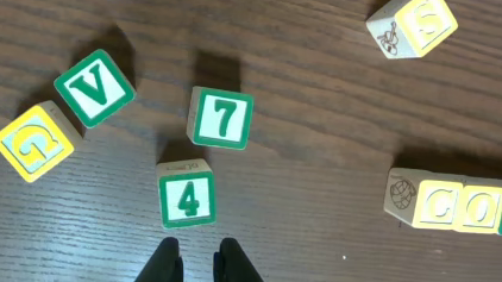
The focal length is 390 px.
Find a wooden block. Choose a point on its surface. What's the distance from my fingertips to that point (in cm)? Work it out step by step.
Where the fingertips would meet: at (191, 259), depth: about 9.5 cm
Wooden block: at (41, 138), depth: about 19.5 cm
Forward = object depth - fingertip depth = 19.5 - 9.5 = 10.0 cm
Right of the fingertips: about -7.7 cm
Down from the fingertips: about -2.6 cm
Distance = sqrt(forward^2 + right^2 + down^2) = sqrt(10.0^2 + (-7.7)^2 + (-2.6)^2) = 12.9 cm
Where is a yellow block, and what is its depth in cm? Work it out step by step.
Position in the image: (424, 17)
Edge pixels: (406, 36), (446, 4)
Span in the image = sqrt((446 - 406)^2 + (36 - 4)^2) = 51 px
Actual span: about 2.9 cm
Distance = focal length * actual span / span in the image = 390 * 2.9 / 51 = 22.2 cm
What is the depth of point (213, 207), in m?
0.212
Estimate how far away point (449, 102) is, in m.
0.257
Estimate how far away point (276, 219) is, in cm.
25.1
